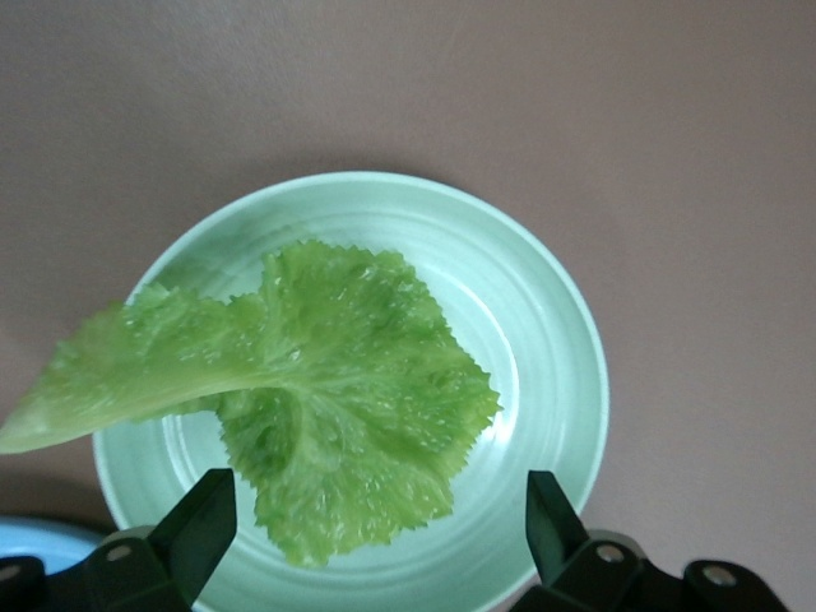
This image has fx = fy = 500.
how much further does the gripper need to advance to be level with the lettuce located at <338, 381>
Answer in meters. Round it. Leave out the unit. 0.03
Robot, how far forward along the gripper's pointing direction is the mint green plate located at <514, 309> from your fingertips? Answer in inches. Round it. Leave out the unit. 2
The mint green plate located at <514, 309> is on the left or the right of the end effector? right
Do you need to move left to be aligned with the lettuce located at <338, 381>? Yes
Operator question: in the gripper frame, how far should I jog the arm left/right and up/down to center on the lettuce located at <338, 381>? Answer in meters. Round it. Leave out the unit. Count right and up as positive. -0.02, 0.03
